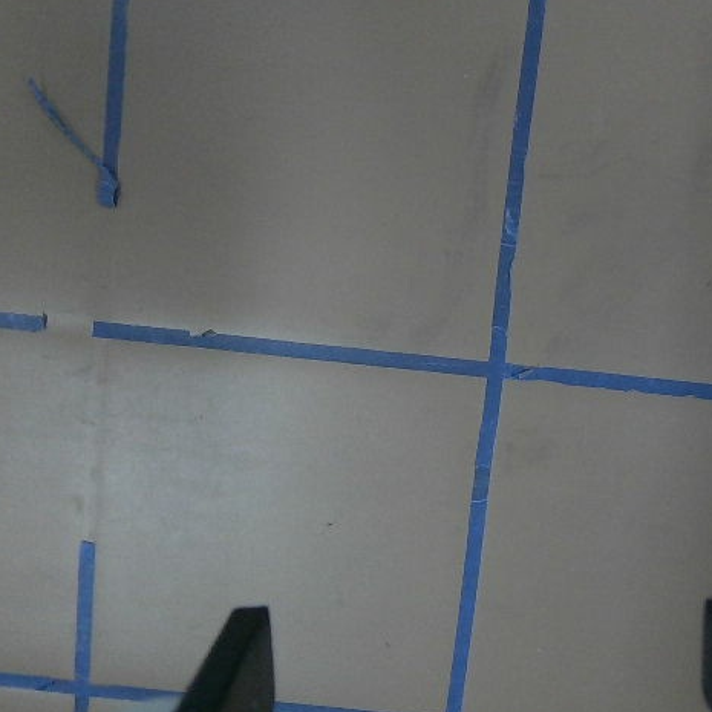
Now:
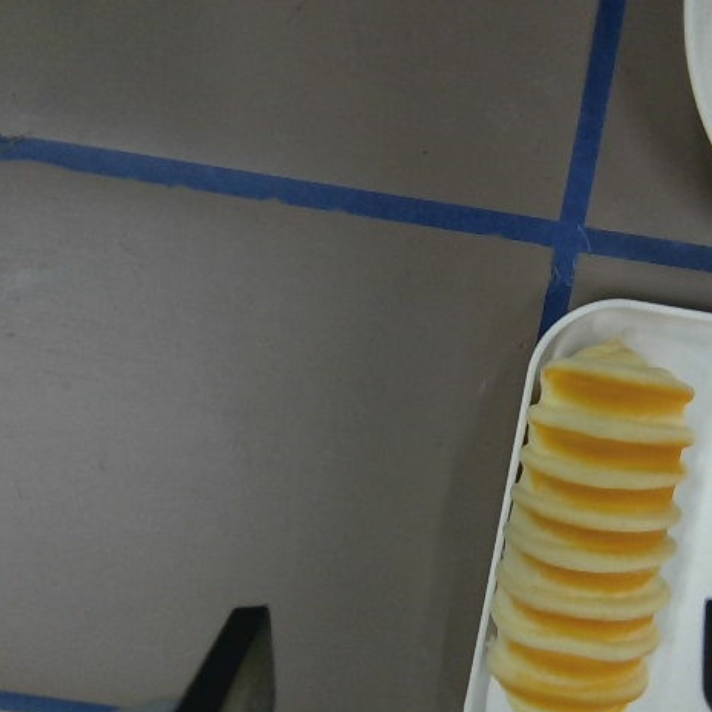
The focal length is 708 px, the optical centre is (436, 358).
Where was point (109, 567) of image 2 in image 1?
[572, 634]
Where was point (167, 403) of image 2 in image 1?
[617, 524]
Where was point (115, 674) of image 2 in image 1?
[571, 707]
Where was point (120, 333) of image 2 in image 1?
[589, 481]
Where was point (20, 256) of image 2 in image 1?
[530, 437]
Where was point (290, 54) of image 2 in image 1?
[702, 310]
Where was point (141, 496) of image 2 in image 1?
[597, 586]
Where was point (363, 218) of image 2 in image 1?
out of view
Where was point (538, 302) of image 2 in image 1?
out of view
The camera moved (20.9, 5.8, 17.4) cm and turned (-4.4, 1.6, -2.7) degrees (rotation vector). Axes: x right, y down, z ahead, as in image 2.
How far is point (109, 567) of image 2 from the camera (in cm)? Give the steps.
Match in image 1: (572, 634)
Lens distortion: small
Corrected for the turn = (572, 634) rotated by (4.4, -1.6, 2.7) degrees = (537, 577)
Shift in x = 537 - 109 = 428 px
Pixels from centre = 537 - 436 = 101 px
Depth = (focal length * move right - pixels from centre * move ahead) / shift = (708 * 20.9 - 101 * 17.4) / 428 = (14797.2 - 1757.4) / 428 = 13039.8 / 428 = 30.5 cm
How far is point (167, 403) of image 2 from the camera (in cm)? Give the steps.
Match in image 1: (617, 524)
Lens distortion: small
Corrected for the turn = (617, 524) rotated by (4.4, -1.6, 2.7) degrees = (587, 474)
Shift in x = 587 - 167 = 420 px
Pixels from centre = 587 - 436 = 151 px
Depth = (focal length * move right - pixels from centre * move ahead) / shift = (708 * 20.9 - 151 * 17.4) / 420 = (14797.2 - 2627.4) / 420 = 12169.8 / 420 = 29.0 cm
